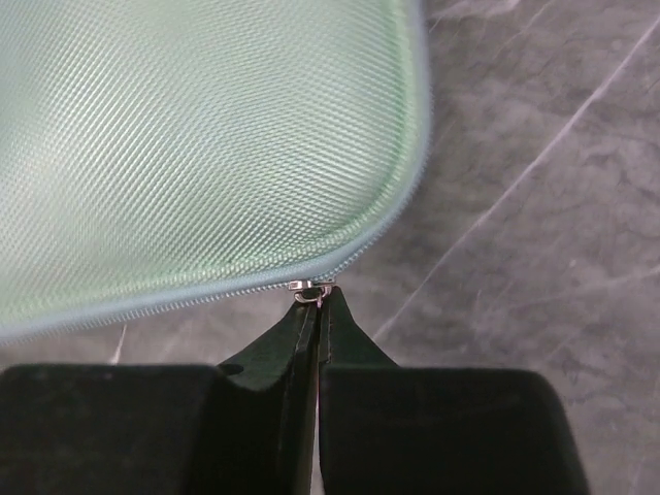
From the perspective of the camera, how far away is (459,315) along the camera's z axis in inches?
8.12

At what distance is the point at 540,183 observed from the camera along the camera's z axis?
0.645 ft

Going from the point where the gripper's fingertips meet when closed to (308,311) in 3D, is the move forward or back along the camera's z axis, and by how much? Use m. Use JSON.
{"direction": "back", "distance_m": 0.035}

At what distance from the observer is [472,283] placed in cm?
20.4

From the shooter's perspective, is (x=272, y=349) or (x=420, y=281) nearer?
(x=272, y=349)

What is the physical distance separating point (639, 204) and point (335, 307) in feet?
0.560

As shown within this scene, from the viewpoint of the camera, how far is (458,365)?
0.209 m

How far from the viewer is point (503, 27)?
0.190 meters

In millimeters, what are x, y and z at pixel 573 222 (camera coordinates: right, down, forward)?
(116, -11, 198)

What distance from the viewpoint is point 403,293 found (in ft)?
0.679

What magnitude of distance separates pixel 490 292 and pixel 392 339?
0.055m

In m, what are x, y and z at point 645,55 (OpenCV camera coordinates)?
(0.143, -0.089, 0.187)

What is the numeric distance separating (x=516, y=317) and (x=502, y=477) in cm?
19.4

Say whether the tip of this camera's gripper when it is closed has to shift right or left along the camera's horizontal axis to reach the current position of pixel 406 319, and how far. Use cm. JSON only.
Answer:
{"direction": "right", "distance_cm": 4.1}

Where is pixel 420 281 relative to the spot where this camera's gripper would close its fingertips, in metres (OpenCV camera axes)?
(0.047, 0.000, 0.056)

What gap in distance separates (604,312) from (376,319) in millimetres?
114

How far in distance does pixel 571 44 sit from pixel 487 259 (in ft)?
0.355

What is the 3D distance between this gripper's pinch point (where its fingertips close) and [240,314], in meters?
0.081

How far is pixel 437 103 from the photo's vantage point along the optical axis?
195 mm

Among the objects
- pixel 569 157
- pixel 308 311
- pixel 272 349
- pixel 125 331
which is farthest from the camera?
pixel 125 331

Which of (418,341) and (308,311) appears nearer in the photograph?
(308,311)

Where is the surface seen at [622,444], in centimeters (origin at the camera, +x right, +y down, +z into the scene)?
(14.8, 10.4, 20.9)

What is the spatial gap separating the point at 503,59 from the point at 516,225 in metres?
0.080

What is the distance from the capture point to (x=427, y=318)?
8.17 inches

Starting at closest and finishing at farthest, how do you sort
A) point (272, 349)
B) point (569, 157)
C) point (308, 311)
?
point (272, 349) → point (308, 311) → point (569, 157)

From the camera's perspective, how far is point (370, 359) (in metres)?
0.081
